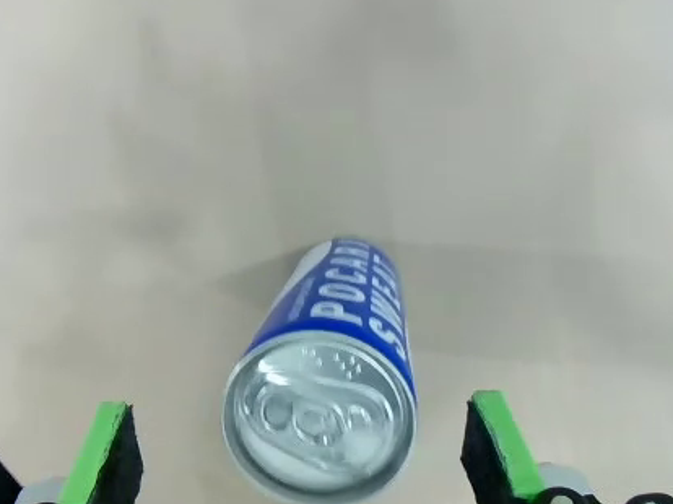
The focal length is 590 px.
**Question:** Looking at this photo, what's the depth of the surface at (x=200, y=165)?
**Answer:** It's 26.7 cm away.

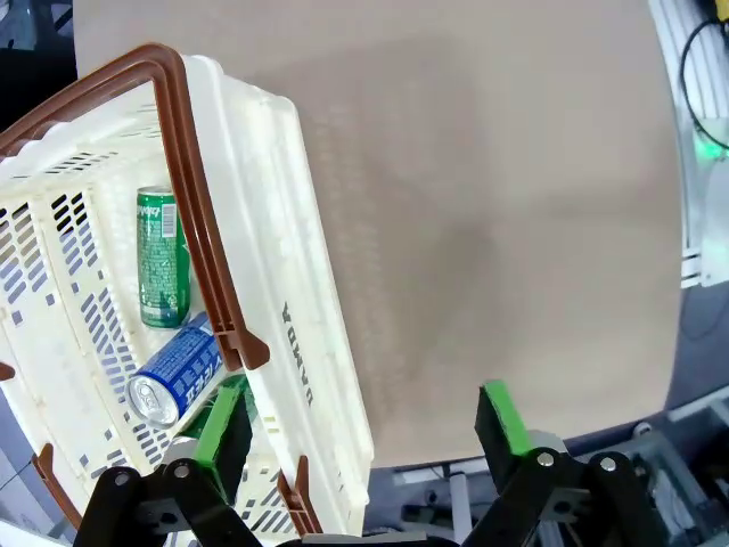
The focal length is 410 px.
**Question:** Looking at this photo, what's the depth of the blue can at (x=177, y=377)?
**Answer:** It's 29.6 cm away.

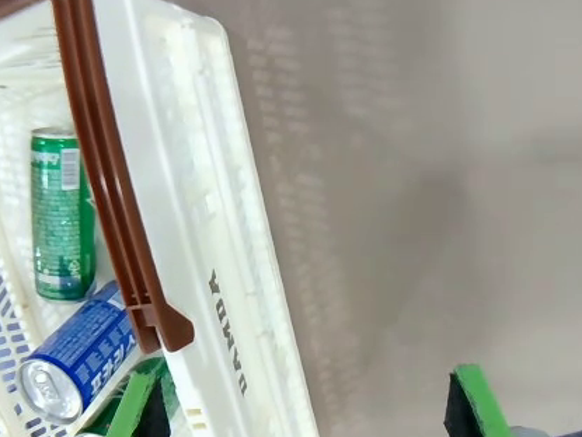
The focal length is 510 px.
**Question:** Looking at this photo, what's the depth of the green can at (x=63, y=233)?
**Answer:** It's 35.3 cm away.

